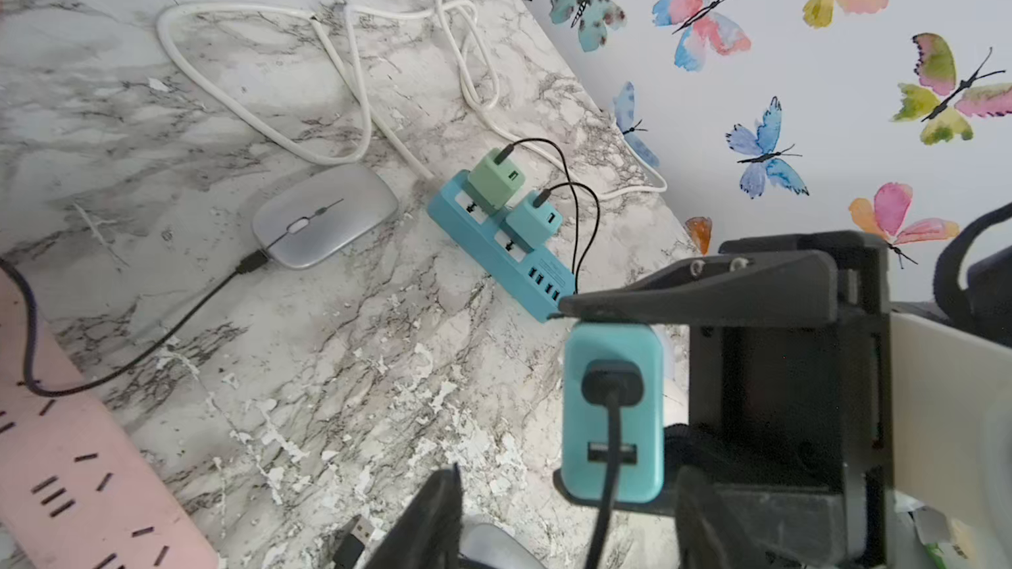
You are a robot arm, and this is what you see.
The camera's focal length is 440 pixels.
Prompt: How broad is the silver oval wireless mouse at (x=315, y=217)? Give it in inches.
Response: Around 2.2 in.

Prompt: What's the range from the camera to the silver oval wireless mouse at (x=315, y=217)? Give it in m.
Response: Around 0.330 m.

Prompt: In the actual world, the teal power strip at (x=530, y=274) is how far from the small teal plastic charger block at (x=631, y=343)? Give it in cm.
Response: Around 32.2 cm.

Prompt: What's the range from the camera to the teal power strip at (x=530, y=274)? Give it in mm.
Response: Around 429 mm.

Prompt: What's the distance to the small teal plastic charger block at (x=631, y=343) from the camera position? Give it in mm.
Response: Around 111 mm.

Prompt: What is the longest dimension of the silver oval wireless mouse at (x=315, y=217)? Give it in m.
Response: Around 0.103 m.

